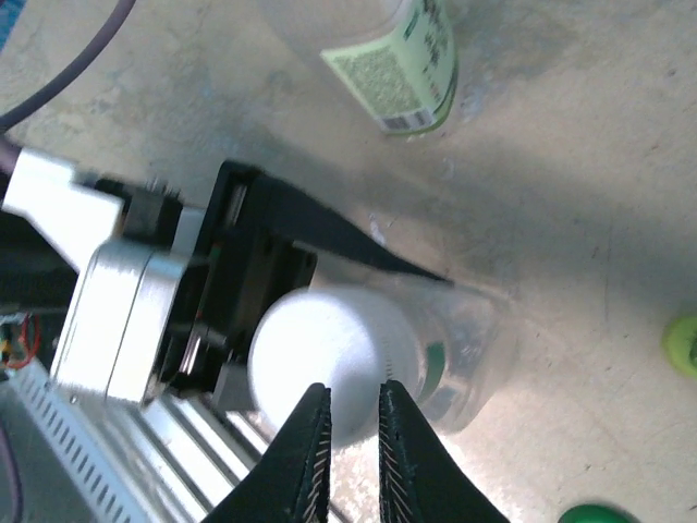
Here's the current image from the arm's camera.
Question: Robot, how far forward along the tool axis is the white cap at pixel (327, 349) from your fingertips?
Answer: Roughly 0.008m.

